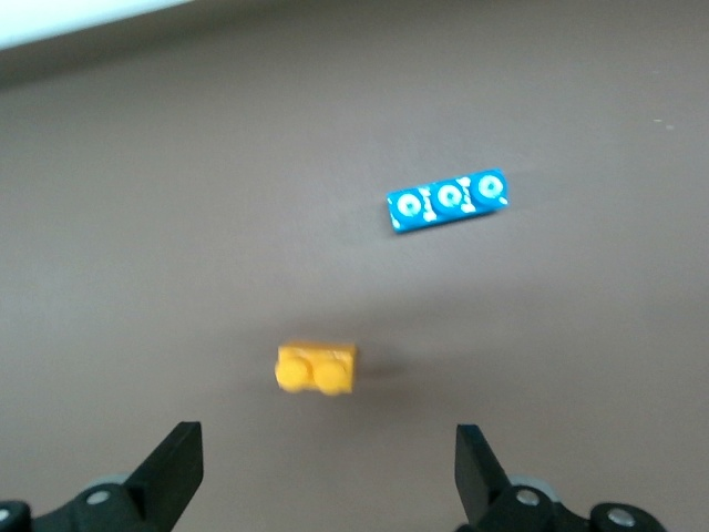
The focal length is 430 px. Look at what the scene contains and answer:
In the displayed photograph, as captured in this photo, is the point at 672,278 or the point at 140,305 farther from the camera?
the point at 140,305

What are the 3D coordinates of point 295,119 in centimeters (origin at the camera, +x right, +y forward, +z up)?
(-5.8, 39.4, 13.9)

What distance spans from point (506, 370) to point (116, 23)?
488mm

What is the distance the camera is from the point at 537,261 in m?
0.38

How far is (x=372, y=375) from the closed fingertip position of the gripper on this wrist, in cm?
23.4

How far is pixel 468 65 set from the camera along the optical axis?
38.0 cm

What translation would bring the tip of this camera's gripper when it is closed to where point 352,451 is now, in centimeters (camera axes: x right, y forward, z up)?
(0.6, 23.4, -10.6)

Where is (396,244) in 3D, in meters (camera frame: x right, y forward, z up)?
(0.034, 0.390, 0.024)

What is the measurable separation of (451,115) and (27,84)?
0.41 metres

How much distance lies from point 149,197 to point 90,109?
4.11 inches

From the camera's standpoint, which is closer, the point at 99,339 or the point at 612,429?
the point at 612,429

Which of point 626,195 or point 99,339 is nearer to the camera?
point 626,195

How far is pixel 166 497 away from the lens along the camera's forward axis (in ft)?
0.40

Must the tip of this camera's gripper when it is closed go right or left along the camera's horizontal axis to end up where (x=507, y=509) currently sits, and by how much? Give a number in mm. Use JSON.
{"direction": "right", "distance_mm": 46}

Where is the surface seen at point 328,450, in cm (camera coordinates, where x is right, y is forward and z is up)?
(-2.8, 40.0, -16.8)

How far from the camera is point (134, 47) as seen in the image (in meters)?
0.41

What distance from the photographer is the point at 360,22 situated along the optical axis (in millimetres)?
387

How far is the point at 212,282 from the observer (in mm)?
405

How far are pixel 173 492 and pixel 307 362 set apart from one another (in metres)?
0.23

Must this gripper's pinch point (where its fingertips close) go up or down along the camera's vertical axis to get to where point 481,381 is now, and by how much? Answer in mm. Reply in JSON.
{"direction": "down", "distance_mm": 38}

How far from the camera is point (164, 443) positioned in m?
0.13

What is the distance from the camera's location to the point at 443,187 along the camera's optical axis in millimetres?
335

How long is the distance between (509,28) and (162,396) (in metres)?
0.47

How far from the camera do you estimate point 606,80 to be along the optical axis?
37.0 centimetres

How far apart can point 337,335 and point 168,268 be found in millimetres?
173
